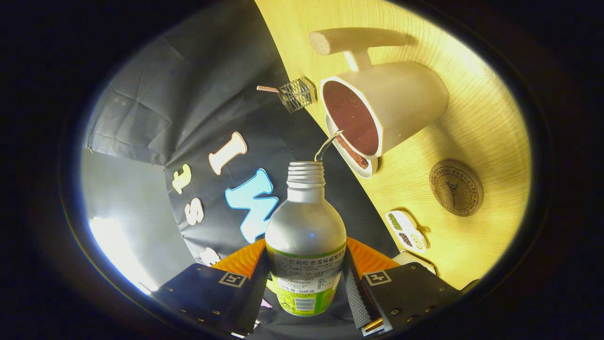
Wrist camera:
Q1. Which is closer to where the photo was taken from, the white cup @ (384,106) or the uncapped plastic bottle @ (306,236)?
A1. The white cup

Q2. What is the Euclidean distance between the uncapped plastic bottle @ (306,236) and the white cup @ (384,106)? (in m)
A2. About 0.101 meters

Q3. Which one is closer up, the white saucer @ (351,156) or the surface at (279,86)?
A3. The white saucer @ (351,156)

Q4. what depth is the surface at (348,184) at
(in m)
A4. About 0.619 meters

Q5. How much further from the lens than the surface at (301,259) is the surface at (320,129)? (in m)
A5. About 0.590 meters

